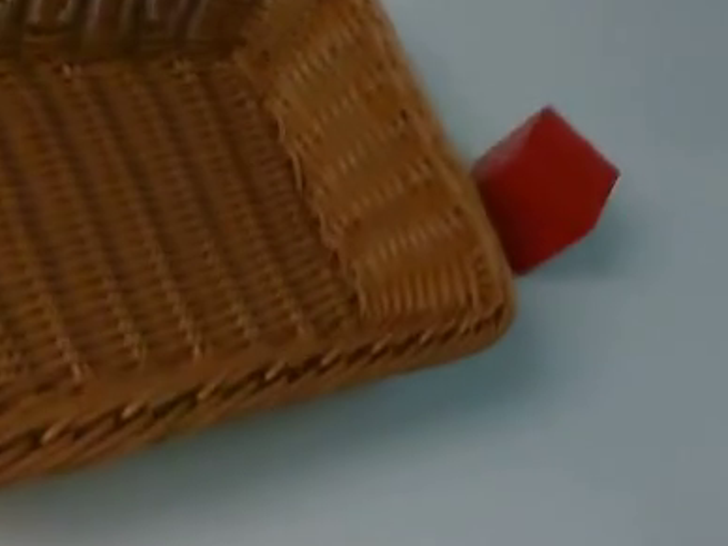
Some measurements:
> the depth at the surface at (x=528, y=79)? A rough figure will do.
646 mm
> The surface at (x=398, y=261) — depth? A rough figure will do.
473 mm
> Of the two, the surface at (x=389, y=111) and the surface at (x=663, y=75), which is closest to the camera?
the surface at (x=389, y=111)
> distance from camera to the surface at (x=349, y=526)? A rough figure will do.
425 mm
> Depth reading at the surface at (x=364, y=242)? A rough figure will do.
484 mm
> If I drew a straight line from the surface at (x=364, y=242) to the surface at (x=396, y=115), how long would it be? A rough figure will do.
54 mm
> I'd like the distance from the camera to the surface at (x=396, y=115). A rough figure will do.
473 mm
